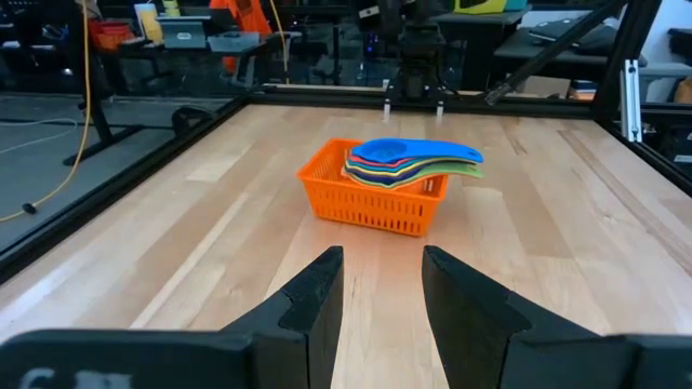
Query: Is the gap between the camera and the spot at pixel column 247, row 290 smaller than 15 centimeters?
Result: no
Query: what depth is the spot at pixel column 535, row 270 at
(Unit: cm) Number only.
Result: 33
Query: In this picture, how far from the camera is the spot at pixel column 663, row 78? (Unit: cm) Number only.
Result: 67
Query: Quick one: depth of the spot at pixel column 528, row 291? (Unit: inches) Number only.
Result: 12
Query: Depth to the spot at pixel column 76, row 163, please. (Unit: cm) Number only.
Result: 234
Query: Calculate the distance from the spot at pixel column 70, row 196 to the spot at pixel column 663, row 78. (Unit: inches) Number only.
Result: 107
